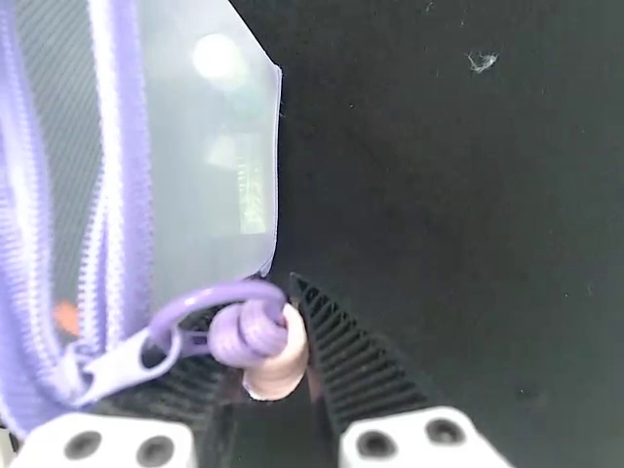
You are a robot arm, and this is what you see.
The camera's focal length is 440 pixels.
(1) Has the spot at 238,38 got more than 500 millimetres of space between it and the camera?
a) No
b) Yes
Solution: a
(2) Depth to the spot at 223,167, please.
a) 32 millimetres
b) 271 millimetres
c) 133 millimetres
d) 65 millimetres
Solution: b
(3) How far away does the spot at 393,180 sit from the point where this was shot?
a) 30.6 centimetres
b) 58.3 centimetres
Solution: a
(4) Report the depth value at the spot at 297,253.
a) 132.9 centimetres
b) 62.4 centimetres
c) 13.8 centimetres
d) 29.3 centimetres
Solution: d
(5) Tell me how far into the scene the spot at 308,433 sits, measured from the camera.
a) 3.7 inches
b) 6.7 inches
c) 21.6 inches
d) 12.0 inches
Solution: d
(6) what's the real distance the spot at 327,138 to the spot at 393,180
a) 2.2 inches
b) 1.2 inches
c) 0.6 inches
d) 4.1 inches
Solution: a
